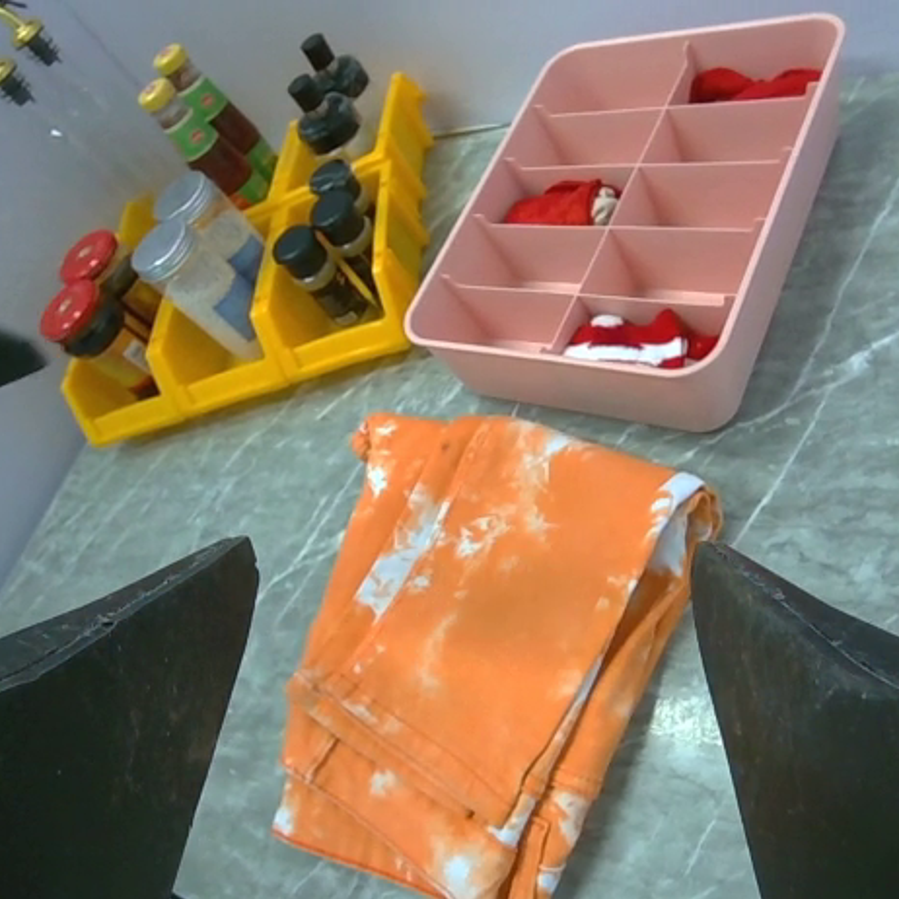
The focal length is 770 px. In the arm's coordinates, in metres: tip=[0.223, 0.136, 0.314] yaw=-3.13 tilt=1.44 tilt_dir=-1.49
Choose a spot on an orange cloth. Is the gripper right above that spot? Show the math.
Orange cloth: pixel (504, 604)
Where the gripper would land: (755, 787)
Error right in the picture ≈ -0.126 m
Error up in the picture ≈ 0.107 m
Picture right, in the arm's axes = (cos(yaw), sin(yaw)) = (cos(-3.13), sin(-3.13)) = (-1.000, -0.012)
Picture up, in the arm's axes = (-sin(yaw), cos(yaw)) = (0.012, -1.000)
Move = error right × picture right + error up × picture up = -0.126 × (-1.000, -0.012) + 0.107 × (0.012, -1.000) = (0.127, -0.105) m
New position = tip + move = (0.223, 0.136) + (0.127, -0.105) = (0.350, 0.031) m
Distance to move = √(0.127² + (-0.105)²) = 0.165 m
Lined up (within 0.02 m)? 0.165 ≥ 0.02, so no
